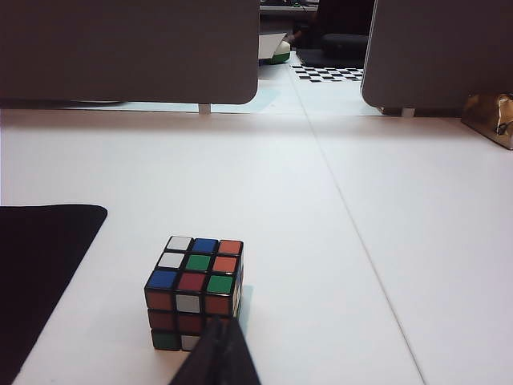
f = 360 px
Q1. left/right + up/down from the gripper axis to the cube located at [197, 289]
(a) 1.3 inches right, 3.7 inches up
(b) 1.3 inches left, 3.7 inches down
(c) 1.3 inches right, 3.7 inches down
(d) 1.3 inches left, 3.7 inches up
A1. (b) 1.3 inches left, 3.7 inches down

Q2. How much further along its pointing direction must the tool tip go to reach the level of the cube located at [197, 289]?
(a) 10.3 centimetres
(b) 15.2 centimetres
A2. (a) 10.3 centimetres

